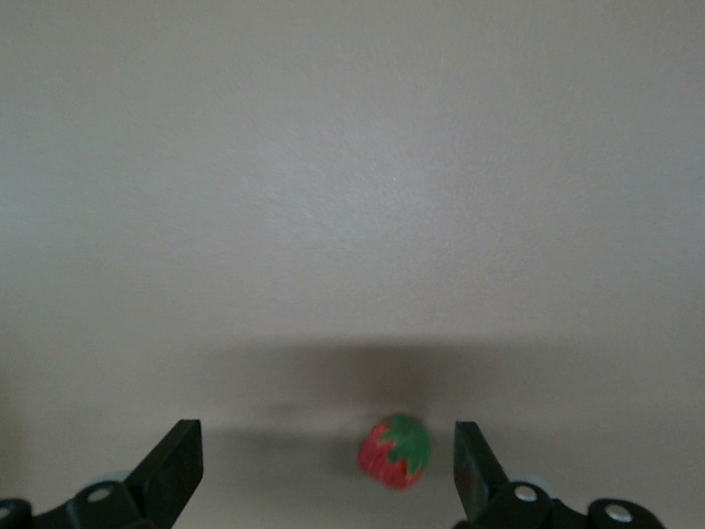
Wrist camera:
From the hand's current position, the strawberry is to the right.
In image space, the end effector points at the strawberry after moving down.
